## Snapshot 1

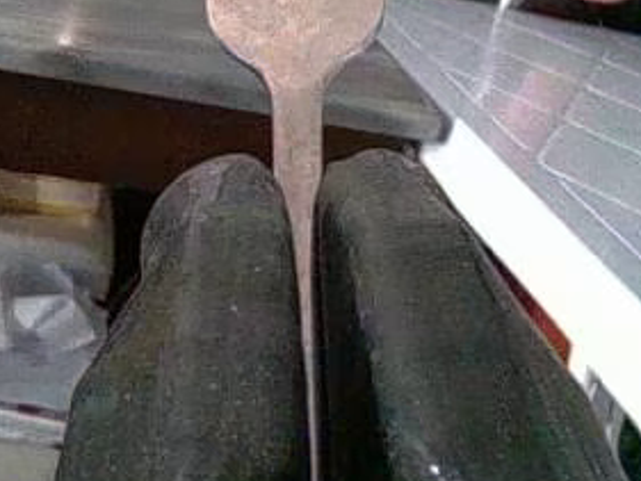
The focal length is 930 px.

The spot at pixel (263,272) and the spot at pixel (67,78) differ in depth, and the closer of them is the spot at pixel (263,272).
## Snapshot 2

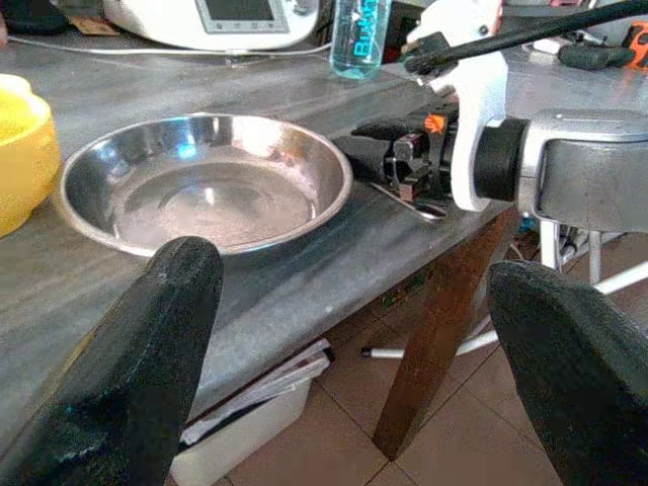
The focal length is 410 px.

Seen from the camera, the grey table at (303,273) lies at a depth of 22.2 centimeters.
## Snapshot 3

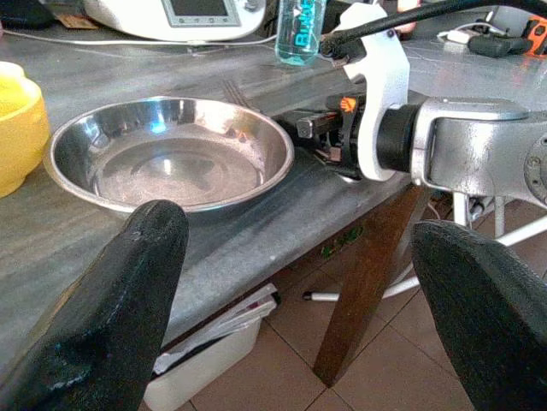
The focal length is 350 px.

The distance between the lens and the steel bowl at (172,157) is 26.8 centimeters.
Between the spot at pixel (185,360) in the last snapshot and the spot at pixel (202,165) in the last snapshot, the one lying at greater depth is the spot at pixel (185,360) in the last snapshot.
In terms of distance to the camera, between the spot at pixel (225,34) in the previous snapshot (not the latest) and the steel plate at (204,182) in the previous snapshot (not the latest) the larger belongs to the spot at pixel (225,34) in the previous snapshot (not the latest).
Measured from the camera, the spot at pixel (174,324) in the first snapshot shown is 6.7 centimeters away.
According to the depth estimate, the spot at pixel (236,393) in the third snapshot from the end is 6.2 centimeters from the camera.
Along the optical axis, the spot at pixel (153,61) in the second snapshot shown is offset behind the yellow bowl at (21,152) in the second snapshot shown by 31.5 centimeters.
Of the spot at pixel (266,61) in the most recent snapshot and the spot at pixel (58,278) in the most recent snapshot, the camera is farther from the spot at pixel (266,61) in the most recent snapshot.
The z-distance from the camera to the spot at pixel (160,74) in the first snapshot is 50.7 centimeters.
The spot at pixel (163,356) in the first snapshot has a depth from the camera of 6.4 centimeters.
